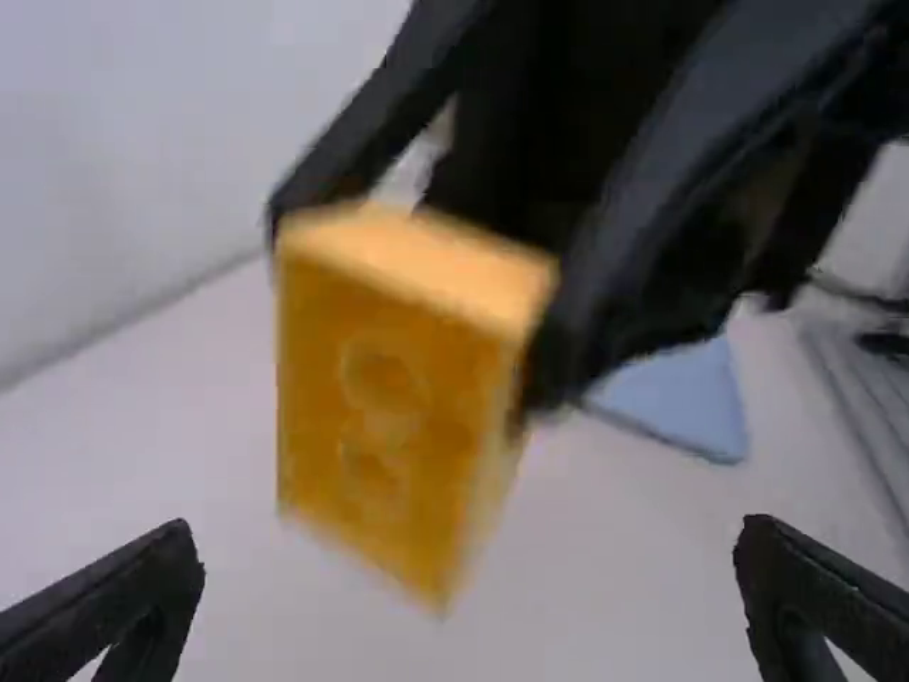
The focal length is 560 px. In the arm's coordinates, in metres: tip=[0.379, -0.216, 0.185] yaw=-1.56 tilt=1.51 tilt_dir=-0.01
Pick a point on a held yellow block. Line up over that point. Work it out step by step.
Held yellow block: at (385, 405)
Where the gripper would land: (469, 547)
Error right in the image ≈ -0.016 m
Error up in the image ≈ -0.014 m (as if seen from straight overhead; perspective puts the point's pixel above the landing spot)
Image right, in the arm's axes = (cos(yaw), sin(yaw)) = (cos(-1.56), sin(-1.56)) = (0.011, -1.000)
Image up, in the arm's axes = (-sin(yaw), cos(yaw)) = (1.000, 0.011)
Move = error right · image right + error up · image up = -0.016 · (0.011, -1.000) + (-0.014) · (1.000, 0.011) = (-0.014, 0.016) m
Target = tip + move = (0.379, -0.216) + (-0.014, 0.016) = (0.365, -0.200) m
Length of the move = √((-0.014)² + 0.016²) = 0.021 m
Lined up before the move (within 0.02 m)? 0.021 ≥ 0.02, so no
